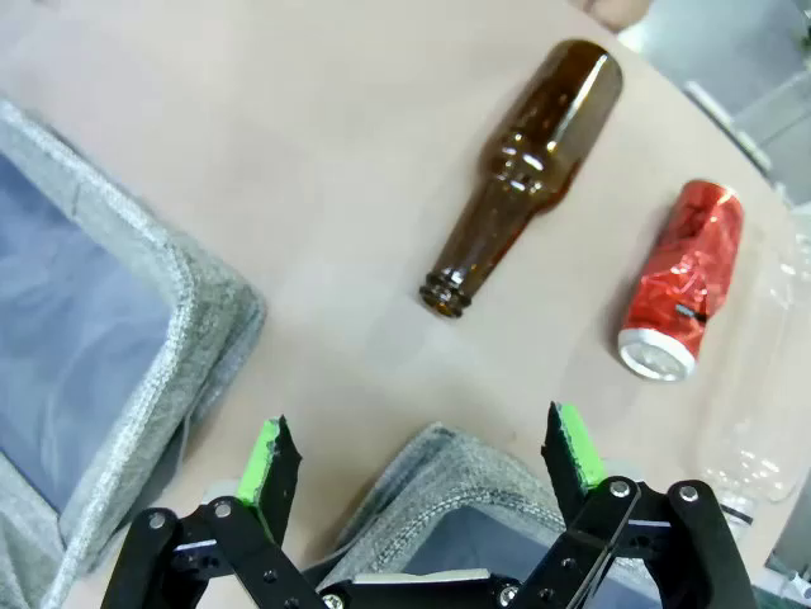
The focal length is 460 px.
the brown bottle_width (cm): 4.5
distance between the brown bottle at (x=526, y=173) and the red can at (x=679, y=279) (cm): 10.9
the brown bottle z distance from camera (cm): 22.6
